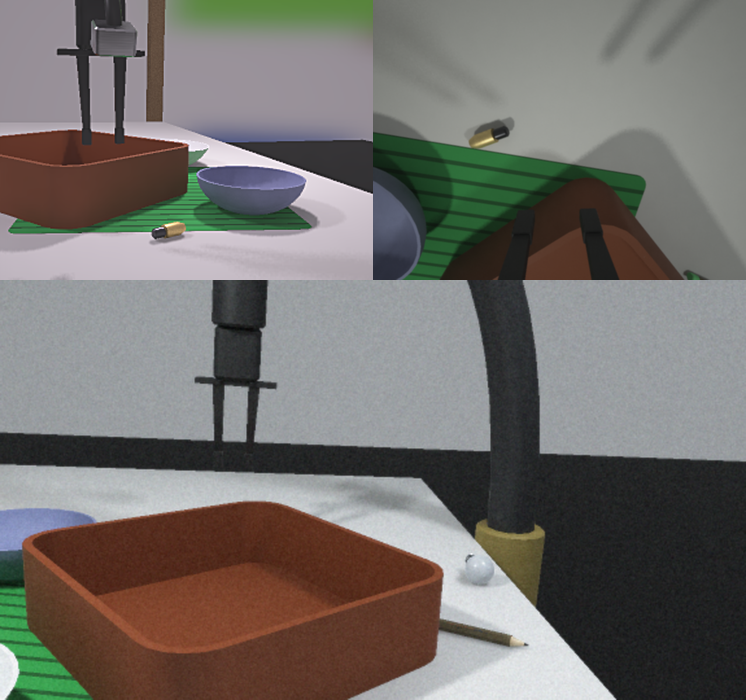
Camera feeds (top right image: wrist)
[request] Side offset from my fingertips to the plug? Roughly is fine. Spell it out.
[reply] left six centimetres
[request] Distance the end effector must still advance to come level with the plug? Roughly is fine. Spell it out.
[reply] nine centimetres
